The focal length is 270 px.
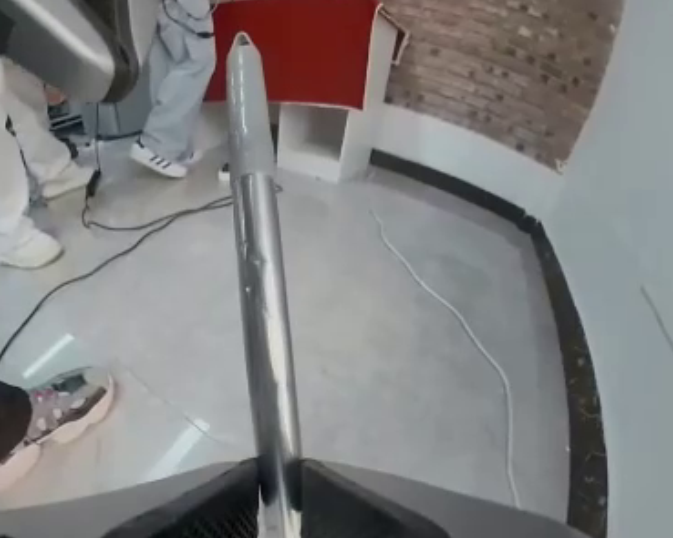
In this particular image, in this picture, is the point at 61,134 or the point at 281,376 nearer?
the point at 281,376

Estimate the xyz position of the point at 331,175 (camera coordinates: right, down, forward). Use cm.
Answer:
(-1.8, -42.3, 128.1)

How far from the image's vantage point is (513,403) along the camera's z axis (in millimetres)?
503

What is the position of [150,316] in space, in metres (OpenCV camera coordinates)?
(-0.393, 0.087, 0.501)

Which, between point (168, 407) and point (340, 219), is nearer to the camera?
point (168, 407)

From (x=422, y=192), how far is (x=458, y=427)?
119.8cm

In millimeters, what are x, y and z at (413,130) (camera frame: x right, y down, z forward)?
(420, -750, 1497)

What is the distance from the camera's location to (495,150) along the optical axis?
136.3cm

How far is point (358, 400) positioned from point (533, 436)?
379 millimetres

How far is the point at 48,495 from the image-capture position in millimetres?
181

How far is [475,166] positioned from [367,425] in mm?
1459

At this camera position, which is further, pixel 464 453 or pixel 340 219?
pixel 340 219

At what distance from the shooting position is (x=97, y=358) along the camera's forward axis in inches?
15.50

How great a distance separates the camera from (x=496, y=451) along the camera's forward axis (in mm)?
411

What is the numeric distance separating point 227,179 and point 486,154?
1260 mm

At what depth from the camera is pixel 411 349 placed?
56.6cm

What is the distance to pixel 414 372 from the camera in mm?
519

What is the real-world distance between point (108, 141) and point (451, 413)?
8.850 feet

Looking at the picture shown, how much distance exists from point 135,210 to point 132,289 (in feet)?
1.523

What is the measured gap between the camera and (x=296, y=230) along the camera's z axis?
0.875 metres

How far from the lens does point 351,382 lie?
473 millimetres

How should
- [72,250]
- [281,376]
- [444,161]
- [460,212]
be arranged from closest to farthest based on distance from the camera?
[281,376]
[72,250]
[460,212]
[444,161]

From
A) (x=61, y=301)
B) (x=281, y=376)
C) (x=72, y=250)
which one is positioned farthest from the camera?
(x=72, y=250)
